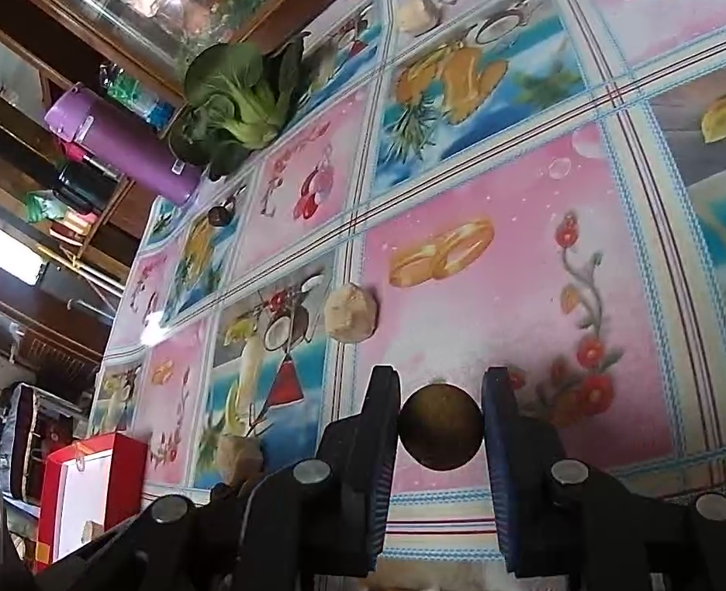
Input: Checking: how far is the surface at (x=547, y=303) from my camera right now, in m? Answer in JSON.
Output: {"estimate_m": 0.150}
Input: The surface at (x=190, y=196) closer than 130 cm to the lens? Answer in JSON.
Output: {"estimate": true}
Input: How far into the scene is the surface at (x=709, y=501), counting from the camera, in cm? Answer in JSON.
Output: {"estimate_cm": 6.2}
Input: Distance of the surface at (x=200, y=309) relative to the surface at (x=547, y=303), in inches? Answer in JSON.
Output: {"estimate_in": 11.5}
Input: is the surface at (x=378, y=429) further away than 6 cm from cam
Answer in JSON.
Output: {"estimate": true}
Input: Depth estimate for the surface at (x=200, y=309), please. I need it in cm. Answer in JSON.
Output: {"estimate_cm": 36.9}
